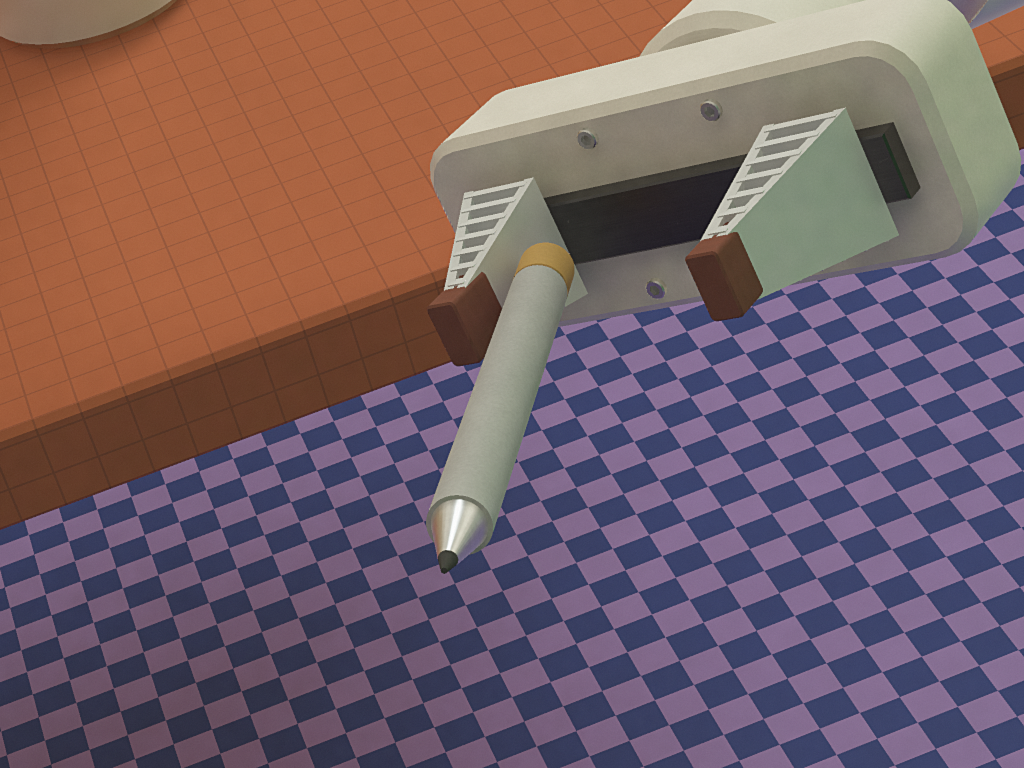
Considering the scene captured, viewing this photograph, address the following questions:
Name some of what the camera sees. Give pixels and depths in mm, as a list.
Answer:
- marker (499, 406): 555 mm

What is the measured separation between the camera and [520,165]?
2.140 ft

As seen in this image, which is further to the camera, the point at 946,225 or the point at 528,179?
the point at 528,179

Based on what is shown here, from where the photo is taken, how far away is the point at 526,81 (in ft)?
2.840

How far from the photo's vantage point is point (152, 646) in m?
2.095

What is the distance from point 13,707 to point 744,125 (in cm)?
154.5

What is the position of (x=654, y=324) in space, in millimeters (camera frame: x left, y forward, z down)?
(-115, 2289, -48)

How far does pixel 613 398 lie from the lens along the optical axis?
221.8 centimetres

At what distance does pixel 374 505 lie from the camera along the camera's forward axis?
2.175 metres

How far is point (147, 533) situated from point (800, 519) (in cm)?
52.2

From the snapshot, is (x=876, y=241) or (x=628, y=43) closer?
(x=876, y=241)

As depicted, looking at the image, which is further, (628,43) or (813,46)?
(628,43)

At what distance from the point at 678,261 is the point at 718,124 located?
3.9cm

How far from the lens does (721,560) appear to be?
79.67 inches

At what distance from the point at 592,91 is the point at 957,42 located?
0.088 meters

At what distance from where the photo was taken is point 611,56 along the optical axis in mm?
866

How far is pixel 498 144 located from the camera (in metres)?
0.652

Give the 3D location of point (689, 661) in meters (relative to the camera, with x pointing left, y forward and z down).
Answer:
(-0.121, 1.943, 0.190)
